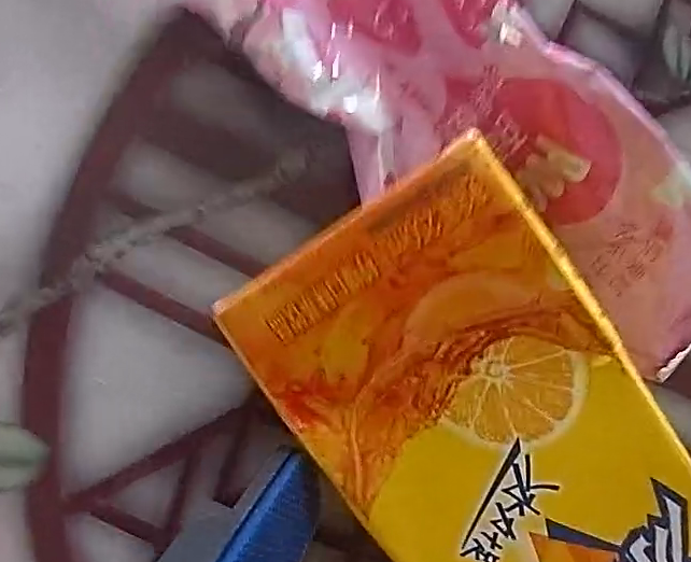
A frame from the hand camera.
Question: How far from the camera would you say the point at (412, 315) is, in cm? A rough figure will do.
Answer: Approx. 11 centimetres

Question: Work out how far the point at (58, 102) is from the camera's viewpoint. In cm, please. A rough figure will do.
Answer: Approx. 15 centimetres

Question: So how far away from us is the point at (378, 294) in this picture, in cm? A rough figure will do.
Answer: Approx. 12 centimetres

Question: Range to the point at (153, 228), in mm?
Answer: Approx. 150 millimetres

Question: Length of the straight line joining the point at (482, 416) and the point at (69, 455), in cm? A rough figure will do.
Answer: Approx. 9 centimetres

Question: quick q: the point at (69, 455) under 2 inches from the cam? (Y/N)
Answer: N

